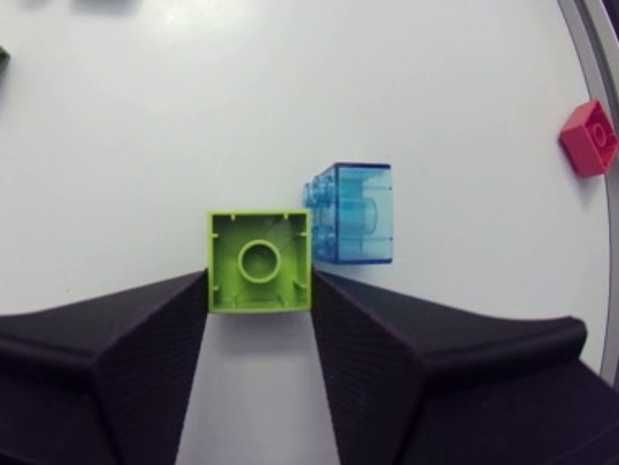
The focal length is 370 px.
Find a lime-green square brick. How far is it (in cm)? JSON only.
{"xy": [258, 239], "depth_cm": 11.3}
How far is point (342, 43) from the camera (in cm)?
15.2
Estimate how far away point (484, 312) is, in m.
0.138
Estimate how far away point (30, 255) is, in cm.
12.7
